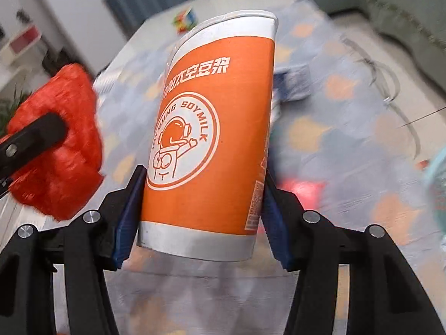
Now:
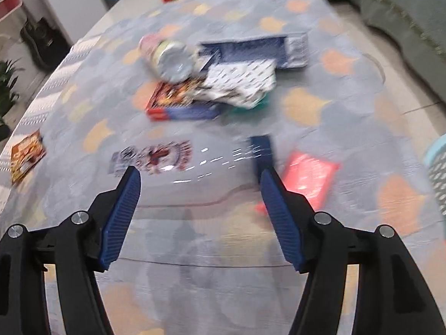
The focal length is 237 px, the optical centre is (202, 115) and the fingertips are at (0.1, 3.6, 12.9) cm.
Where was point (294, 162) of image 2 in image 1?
[296, 186]
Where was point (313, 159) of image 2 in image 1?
[314, 183]
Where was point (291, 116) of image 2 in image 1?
[294, 145]
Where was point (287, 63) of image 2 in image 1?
[289, 97]
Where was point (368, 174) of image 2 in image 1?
[364, 194]
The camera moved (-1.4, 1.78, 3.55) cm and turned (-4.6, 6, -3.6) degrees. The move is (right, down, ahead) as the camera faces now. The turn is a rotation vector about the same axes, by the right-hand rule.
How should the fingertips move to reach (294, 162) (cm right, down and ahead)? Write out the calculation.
In image 1: (296, 186)
Lens distortion: significant, but it mostly cancels in the depth
With the camera's turn undone = (296, 186) rotated by (4.6, -6, 3.6) degrees = (263, 168)
Disparity in x = 263 - 294 = -31 px
Pixels from centre = 263 - 202 = 61 px
Depth = (focal length * move right - pixels from centre * move ahead) / disparity = (237 * (-1.4) - 61 * 3.55) / (-31) = (-331.8 - 216.55) / (-31) = -548.35 / (-31) = 17.7 cm
Right of the camera: about 7.3 cm
Down from the camera: about 3.8 cm
From the fingertips = (right, down, depth) - fingertips = (7.3, 3.8, 17.7) - (0.1, 3.6, 12.9) = (7.2, 0.2, 4.8) cm
Between the fingers? no
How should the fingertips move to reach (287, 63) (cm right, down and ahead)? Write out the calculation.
In image 1: (289, 97)
Lens distortion: small
With the camera's turn undone = (289, 97) rotated by (4.6, -6, 3.6) degrees = (264, 83)
Disparity in x = 264 - 287 = -23 px
Pixels from centre = 264 - 202 = 62 px
Depth = (focal length * move right - pixels from centre * move ahead) / disparity = (237 * (-1.4) - 62 * 3.55) / (-23) = (-331.8 - 220.1) / (-23) = -551.9 / (-23) = 24.0 cm
Right of the camera: about 9.2 cm
Down from the camera: about -5.6 cm
From the fingertips = (right, down, depth) - fingertips = (9.2, -5.6, 24.0) - (0.1, 3.6, 12.9) = (9.1, -9.2, 11.1) cm
Between the fingers? no
